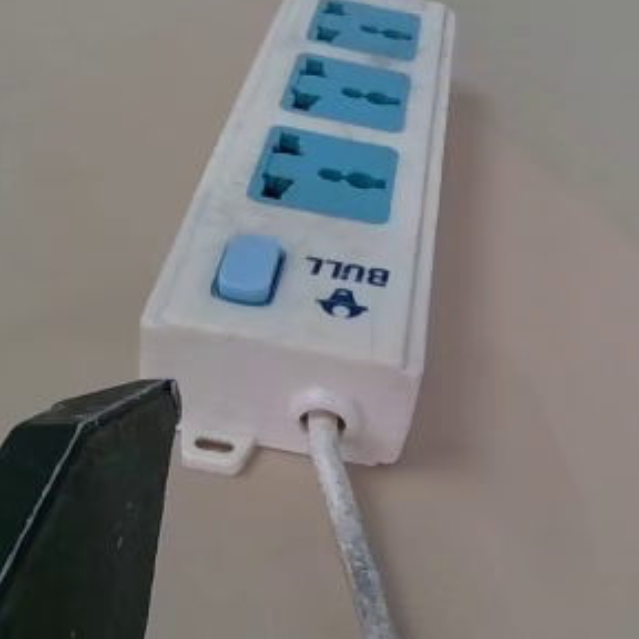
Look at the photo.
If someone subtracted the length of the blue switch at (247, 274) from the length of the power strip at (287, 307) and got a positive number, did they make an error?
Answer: no
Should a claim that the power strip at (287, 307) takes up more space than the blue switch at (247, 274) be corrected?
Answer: no
